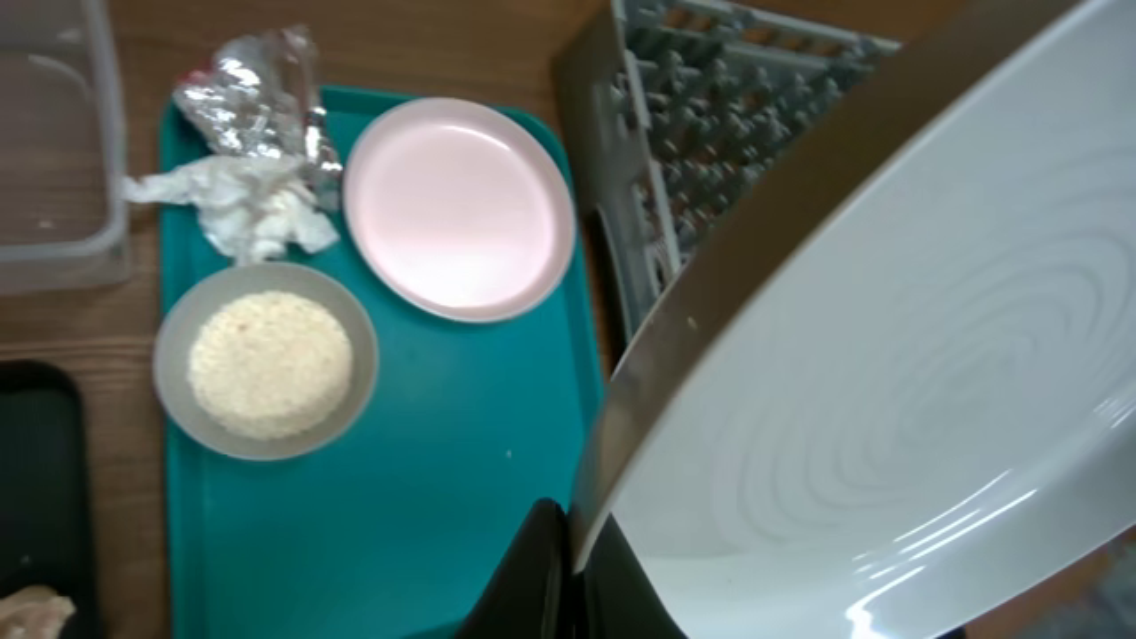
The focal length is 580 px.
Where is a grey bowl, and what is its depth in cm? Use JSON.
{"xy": [277, 276], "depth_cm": 36.9}
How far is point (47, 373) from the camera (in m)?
0.318
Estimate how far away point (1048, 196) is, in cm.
9.0
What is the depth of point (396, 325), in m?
0.429
